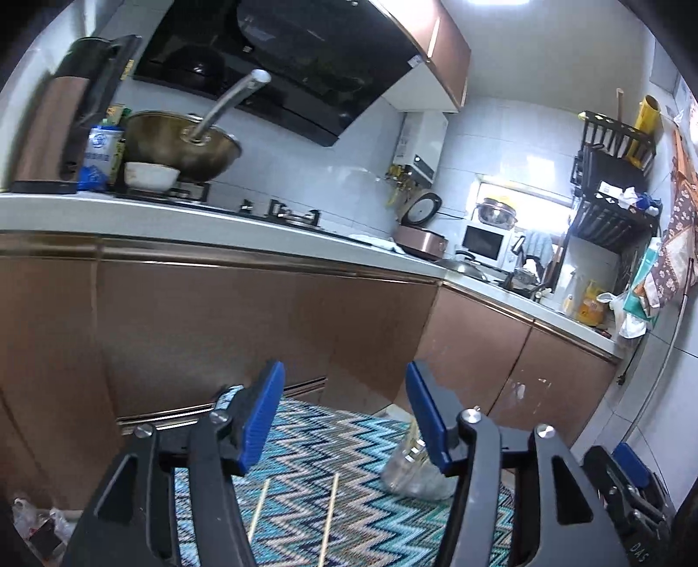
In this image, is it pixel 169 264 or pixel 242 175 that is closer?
pixel 169 264

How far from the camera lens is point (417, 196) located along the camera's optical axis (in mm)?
1503

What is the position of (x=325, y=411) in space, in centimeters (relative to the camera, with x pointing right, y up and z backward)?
(-4.2, -24.5, -52.2)

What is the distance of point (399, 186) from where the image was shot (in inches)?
60.08

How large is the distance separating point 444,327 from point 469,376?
24.4 centimetres

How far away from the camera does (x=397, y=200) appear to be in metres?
1.590

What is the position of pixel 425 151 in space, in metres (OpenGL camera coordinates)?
(0.484, 0.857, -1.406)

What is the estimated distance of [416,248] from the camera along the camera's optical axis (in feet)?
4.877

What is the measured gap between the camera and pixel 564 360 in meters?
0.755

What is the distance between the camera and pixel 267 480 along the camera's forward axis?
1.032 ft

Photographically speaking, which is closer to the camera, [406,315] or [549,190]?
[406,315]

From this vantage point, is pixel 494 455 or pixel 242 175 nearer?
pixel 494 455

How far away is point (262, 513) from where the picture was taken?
0.258 metres

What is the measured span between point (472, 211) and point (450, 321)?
86.9cm

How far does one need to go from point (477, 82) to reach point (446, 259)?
138.9 cm

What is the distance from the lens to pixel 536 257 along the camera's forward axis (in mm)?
1105

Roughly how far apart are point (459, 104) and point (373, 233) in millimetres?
913
